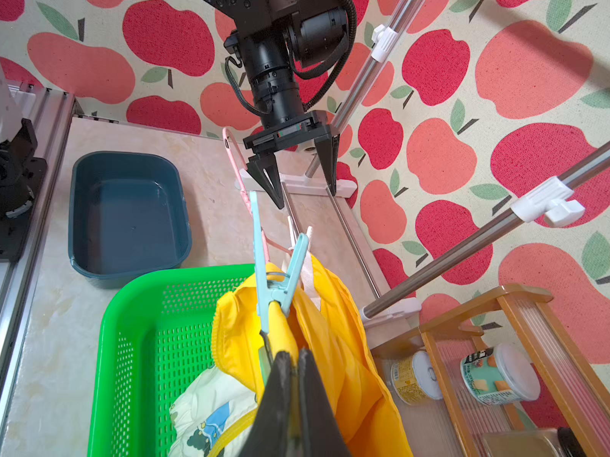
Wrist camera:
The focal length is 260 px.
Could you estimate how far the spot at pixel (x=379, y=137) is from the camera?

76.4 cm

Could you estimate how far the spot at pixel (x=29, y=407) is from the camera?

29.3 cm

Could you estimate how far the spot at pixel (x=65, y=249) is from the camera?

39.7 cm

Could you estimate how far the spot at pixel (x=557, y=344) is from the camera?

34.7 cm

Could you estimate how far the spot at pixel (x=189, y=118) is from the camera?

69.4 cm

